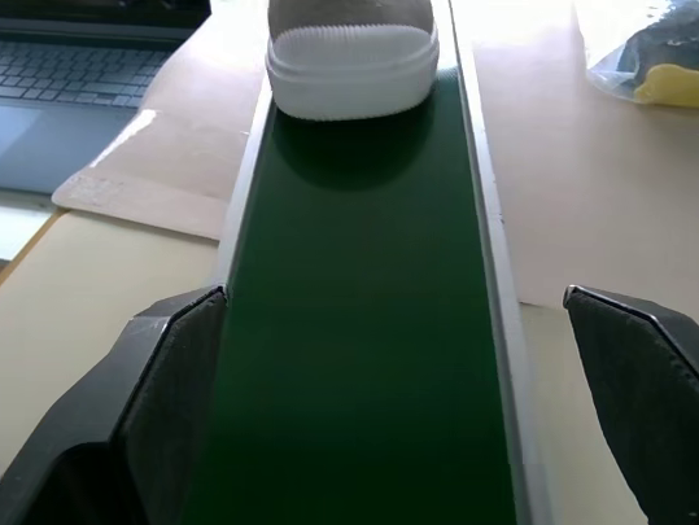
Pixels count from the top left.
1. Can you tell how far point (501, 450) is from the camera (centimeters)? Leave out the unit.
12.1
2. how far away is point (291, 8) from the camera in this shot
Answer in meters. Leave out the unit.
0.198
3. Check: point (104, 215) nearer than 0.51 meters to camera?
yes
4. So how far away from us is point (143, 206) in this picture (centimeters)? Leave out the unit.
25.7
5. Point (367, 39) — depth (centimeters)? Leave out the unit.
19.1
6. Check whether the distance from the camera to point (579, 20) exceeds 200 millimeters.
yes
